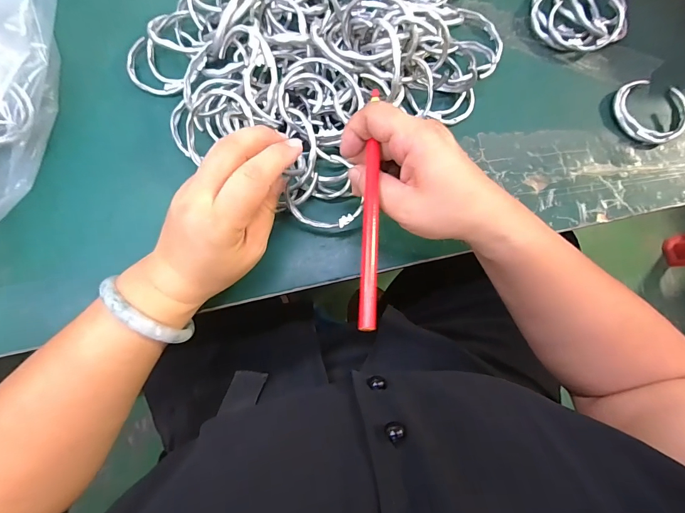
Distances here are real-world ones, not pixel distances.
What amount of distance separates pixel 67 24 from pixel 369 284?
0.37 m

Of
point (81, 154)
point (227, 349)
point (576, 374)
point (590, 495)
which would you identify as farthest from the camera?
point (227, 349)

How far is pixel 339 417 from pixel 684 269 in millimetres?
1333

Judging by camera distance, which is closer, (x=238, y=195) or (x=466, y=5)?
(x=238, y=195)

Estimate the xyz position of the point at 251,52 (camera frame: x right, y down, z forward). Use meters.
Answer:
(-0.073, -0.164, 0.283)

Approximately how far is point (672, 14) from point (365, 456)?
0.48 metres

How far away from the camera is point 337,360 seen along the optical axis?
31.5cm

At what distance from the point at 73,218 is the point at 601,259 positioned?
1.26 meters

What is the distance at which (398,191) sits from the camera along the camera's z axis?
0.22 meters

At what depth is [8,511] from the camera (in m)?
0.21

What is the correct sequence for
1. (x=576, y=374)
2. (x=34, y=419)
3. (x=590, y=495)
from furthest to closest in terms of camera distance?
(x=576, y=374) > (x=34, y=419) > (x=590, y=495)

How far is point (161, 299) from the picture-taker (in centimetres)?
23.4

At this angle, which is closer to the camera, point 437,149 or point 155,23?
point 437,149

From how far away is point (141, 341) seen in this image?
0.774 feet

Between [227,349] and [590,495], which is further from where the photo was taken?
[227,349]

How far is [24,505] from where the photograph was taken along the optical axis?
0.21 meters

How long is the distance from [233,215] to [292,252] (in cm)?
10.6

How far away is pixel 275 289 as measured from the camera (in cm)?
30.1

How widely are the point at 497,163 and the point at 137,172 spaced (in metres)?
0.33

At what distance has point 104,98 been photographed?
32.6 centimetres

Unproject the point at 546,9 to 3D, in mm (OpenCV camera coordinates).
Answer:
(199, -241, 332)

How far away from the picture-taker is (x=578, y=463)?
17.3cm

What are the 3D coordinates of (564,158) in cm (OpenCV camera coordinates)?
(20.7, -9.1, 31.9)
